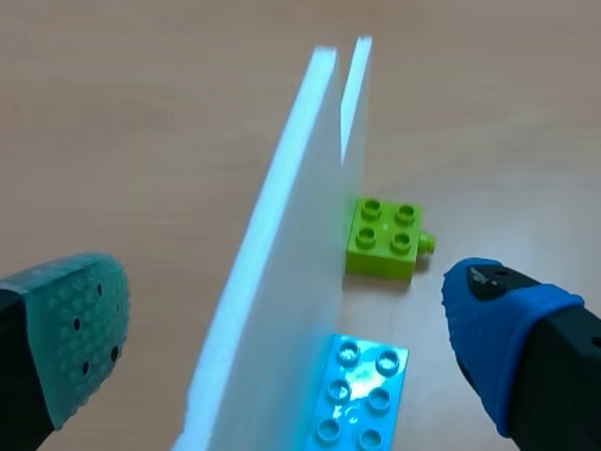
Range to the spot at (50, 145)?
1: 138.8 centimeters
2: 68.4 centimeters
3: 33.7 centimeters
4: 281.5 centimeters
3
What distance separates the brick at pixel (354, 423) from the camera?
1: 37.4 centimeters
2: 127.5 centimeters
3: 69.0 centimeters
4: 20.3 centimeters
4
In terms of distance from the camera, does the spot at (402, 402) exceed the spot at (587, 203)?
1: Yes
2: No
2
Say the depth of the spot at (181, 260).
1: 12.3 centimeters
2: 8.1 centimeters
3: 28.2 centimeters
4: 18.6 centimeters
3
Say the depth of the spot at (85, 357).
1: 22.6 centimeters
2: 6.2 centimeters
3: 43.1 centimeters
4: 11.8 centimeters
4
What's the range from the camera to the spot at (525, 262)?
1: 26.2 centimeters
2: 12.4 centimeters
1
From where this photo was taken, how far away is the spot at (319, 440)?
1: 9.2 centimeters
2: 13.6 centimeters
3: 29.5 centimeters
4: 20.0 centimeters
4
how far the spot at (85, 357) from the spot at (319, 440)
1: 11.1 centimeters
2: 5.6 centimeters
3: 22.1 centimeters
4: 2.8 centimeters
1
